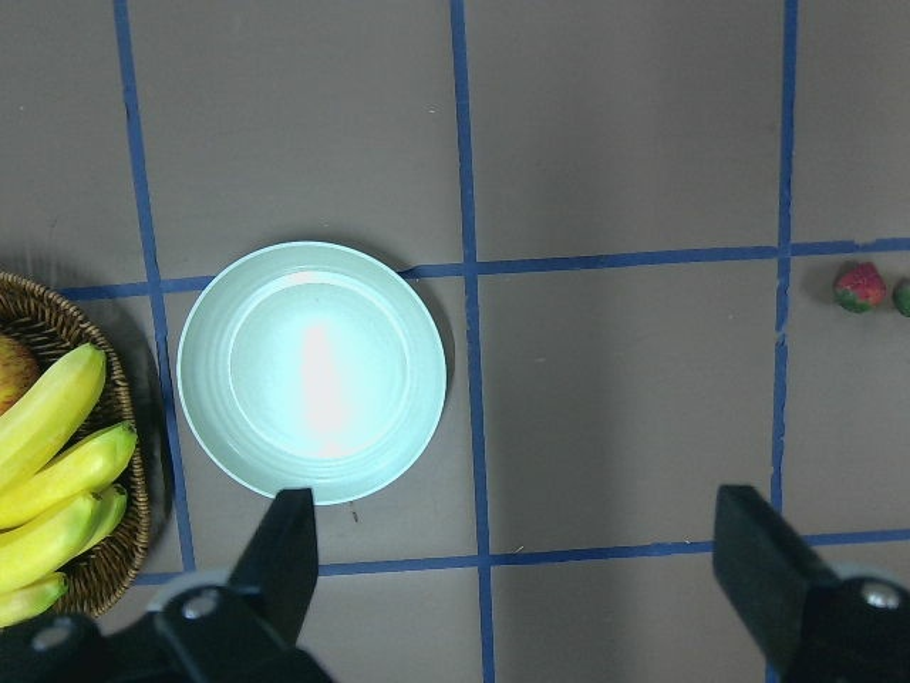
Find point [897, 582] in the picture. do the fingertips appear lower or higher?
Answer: The fingertips are higher in the picture.
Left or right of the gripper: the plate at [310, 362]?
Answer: Left, no doubt.
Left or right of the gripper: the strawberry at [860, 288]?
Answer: Right, no doubt.
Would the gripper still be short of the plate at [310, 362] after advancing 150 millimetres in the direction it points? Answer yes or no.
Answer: yes
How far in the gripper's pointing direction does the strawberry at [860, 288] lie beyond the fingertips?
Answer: 33.9 centimetres from the fingertips.
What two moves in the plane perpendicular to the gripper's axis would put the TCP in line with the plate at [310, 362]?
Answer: The gripper should go 13.8 centimetres left and 5.0 centimetres down.
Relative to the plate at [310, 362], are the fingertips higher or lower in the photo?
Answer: The fingertips are lower in the photo.
